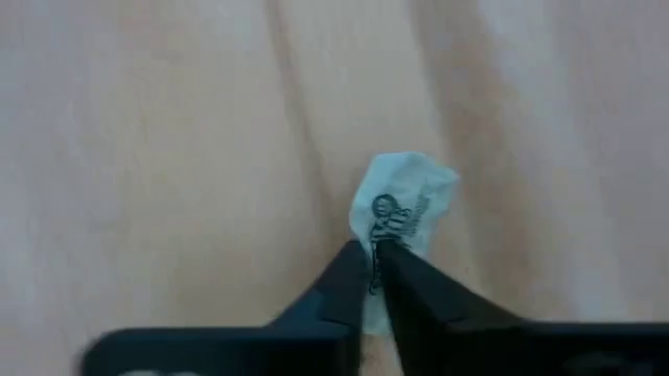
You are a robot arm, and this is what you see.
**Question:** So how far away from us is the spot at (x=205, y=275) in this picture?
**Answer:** Roughly 11 cm from the viewpoint.

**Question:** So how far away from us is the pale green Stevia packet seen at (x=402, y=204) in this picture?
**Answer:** Roughly 10 cm from the viewpoint.

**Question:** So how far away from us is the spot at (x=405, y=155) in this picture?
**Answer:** Roughly 10 cm from the viewpoint.

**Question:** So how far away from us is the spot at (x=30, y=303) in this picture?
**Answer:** Roughly 11 cm from the viewpoint.

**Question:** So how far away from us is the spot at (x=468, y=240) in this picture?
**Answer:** Roughly 11 cm from the viewpoint.

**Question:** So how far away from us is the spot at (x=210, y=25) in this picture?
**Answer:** Roughly 11 cm from the viewpoint.

